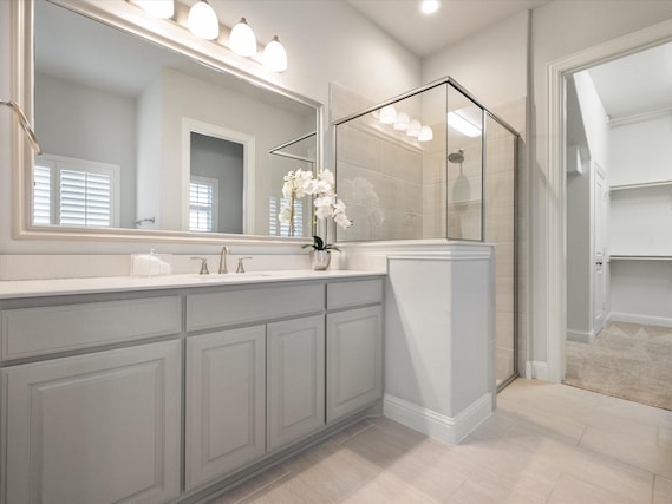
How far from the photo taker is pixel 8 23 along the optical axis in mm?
1291

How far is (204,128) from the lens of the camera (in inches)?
71.4

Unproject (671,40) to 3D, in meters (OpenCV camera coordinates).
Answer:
(2.10, -1.32, 2.05)

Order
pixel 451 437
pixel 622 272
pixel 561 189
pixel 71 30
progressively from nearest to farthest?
pixel 71 30 → pixel 451 437 → pixel 561 189 → pixel 622 272

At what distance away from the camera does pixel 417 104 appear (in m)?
2.28

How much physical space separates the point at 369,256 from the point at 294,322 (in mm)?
737

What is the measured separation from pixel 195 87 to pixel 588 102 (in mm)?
3972

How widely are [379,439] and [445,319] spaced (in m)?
0.71

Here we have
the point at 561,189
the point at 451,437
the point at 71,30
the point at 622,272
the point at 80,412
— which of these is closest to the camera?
the point at 80,412

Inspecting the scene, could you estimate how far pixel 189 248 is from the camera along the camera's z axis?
1.73 m

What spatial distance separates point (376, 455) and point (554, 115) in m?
2.60

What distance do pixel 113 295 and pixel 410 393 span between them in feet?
4.96

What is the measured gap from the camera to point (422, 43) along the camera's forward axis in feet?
9.87

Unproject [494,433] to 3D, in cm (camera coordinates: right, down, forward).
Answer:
(85, 98, 178)

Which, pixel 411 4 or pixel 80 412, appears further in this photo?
pixel 411 4

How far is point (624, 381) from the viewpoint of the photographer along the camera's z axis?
2.45 m

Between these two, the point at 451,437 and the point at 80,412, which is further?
the point at 451,437

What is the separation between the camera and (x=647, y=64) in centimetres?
322

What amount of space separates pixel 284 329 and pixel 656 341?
4228mm

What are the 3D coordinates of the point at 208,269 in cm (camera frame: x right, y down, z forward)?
(-65, 9, 175)

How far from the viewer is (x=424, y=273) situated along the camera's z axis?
1.80 m

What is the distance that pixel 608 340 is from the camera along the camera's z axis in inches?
143

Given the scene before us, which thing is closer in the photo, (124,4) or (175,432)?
(175,432)
